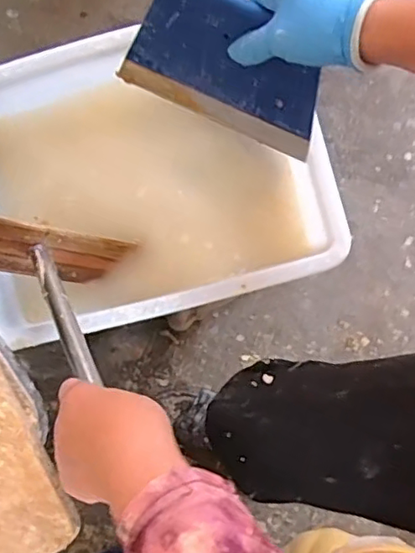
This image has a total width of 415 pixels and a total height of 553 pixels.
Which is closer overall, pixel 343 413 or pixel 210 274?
pixel 343 413

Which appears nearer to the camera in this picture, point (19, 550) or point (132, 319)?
point (19, 550)

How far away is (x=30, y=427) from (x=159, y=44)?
13.54 inches

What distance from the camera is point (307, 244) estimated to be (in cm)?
62.5

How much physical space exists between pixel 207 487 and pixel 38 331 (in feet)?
0.956

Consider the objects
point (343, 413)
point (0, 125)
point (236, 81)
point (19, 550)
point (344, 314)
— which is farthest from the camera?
point (344, 314)

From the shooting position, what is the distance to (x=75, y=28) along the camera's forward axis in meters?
1.048

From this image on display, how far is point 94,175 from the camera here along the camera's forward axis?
638 millimetres

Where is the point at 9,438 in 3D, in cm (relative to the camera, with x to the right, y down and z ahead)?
(-13.5, 11.0, 40.1)

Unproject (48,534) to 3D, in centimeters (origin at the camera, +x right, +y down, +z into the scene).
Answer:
(-10.6, 17.1, 39.1)

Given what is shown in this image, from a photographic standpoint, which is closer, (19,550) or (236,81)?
(19,550)

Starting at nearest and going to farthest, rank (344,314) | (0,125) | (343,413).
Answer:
(343,413) → (0,125) → (344,314)

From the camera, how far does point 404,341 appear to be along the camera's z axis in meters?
0.945

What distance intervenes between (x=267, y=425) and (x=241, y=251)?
20.4 centimetres

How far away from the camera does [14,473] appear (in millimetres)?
396

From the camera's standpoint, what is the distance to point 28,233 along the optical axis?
0.561m

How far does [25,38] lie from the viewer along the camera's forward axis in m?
1.037

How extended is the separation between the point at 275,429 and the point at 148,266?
23.1 centimetres

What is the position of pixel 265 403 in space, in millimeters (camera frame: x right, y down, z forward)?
(47, 103, 489)

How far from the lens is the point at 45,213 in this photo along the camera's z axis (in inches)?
24.72

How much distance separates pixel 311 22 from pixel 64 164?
312 millimetres

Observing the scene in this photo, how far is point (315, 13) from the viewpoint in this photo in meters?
0.432

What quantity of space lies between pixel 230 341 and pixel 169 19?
1.828 feet
